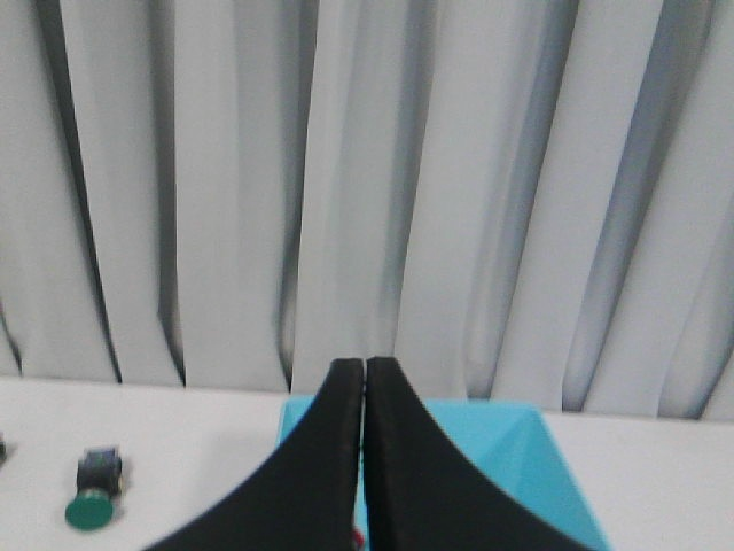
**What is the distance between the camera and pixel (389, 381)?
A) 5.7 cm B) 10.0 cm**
B) 10.0 cm

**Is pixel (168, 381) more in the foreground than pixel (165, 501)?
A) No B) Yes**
A) No

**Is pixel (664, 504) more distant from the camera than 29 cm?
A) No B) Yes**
B) Yes

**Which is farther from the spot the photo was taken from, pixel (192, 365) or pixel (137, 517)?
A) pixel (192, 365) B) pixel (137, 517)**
A) pixel (192, 365)

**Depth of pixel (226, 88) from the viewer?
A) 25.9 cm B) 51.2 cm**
B) 51.2 cm

